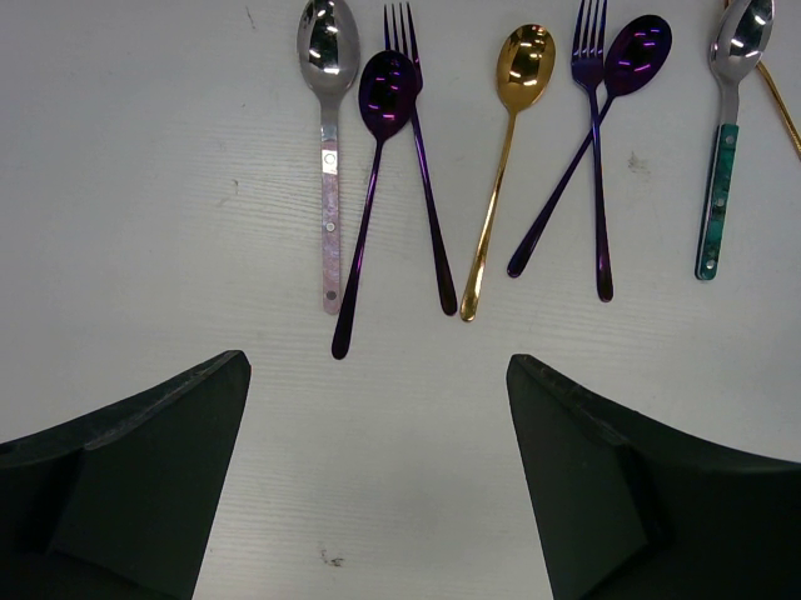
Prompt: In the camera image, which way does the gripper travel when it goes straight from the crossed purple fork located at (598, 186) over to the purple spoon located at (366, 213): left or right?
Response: Left

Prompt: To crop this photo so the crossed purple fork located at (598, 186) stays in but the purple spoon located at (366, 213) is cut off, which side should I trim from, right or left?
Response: Left

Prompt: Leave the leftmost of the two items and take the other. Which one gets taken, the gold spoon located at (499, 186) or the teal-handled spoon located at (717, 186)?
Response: The teal-handled spoon

